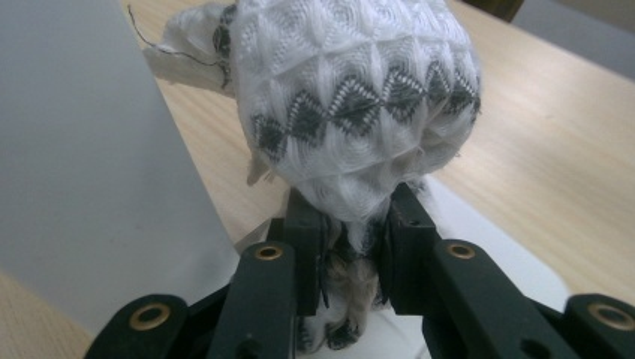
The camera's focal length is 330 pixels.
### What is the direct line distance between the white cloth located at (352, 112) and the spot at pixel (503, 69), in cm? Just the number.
27.2

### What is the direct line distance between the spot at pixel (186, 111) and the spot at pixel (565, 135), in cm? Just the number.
26.2

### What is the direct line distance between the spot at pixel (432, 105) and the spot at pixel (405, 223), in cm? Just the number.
2.6

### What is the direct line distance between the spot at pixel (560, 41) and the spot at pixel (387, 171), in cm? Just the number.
221.4

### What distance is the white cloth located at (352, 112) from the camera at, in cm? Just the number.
6.5

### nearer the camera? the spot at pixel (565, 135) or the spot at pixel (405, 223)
spot at pixel (405, 223)

